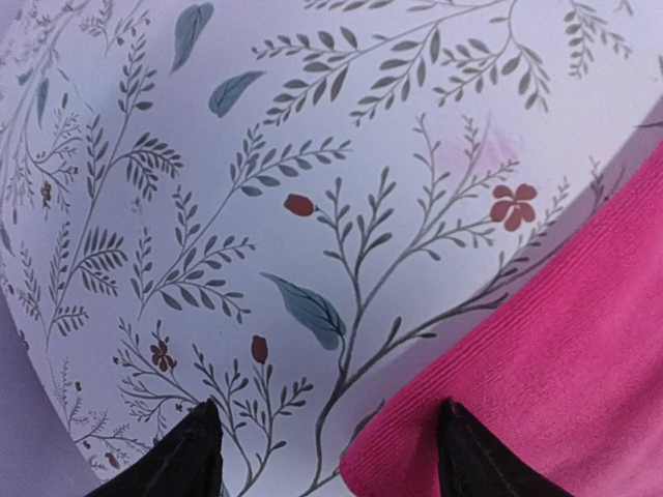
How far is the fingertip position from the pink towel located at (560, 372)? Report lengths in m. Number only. 0.069
